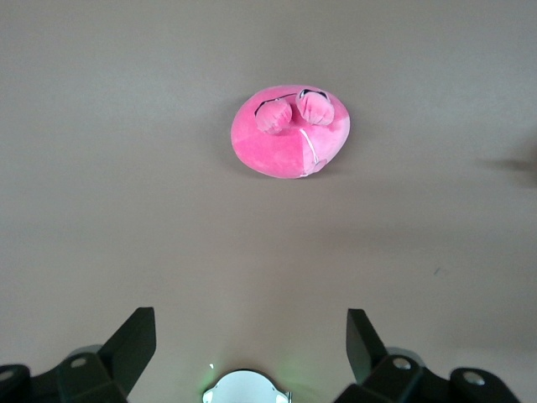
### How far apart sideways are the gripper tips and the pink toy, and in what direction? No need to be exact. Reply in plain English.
4 cm right to line up with the pink toy.

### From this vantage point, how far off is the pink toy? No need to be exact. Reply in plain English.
About 46 cm from the camera.

